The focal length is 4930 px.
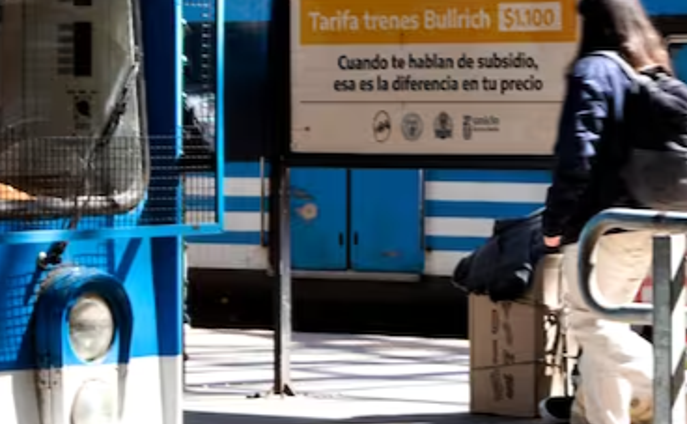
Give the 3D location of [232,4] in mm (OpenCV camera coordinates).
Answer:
(-758, -1414, 33627)

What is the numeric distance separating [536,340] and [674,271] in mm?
8453

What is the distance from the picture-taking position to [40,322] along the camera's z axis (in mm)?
10259

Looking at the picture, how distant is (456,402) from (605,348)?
4.67 metres

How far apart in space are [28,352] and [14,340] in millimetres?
54

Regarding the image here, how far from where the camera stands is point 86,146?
10514 mm

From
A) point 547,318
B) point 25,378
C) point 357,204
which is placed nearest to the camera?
point 25,378

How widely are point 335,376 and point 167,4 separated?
14106mm

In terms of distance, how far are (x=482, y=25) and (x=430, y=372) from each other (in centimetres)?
415

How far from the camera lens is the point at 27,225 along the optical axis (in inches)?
398

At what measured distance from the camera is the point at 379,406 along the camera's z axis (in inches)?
884

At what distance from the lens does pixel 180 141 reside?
10822 mm

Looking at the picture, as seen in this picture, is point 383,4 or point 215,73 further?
point 383,4

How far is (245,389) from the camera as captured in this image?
2379cm

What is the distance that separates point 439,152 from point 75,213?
11.0 metres

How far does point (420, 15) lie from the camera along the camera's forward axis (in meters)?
21.7

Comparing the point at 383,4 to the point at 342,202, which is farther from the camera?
the point at 342,202

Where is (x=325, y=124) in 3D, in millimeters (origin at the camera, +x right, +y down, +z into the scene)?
(-80, -397, 22317)

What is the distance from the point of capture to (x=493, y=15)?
70.1ft

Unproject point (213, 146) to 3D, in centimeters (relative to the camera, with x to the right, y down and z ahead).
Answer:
(-29, -14, 1088)

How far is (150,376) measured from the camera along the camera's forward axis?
34.8 ft

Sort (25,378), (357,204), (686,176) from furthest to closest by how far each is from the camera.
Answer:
(357,204) → (686,176) → (25,378)

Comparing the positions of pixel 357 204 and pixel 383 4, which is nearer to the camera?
pixel 383 4
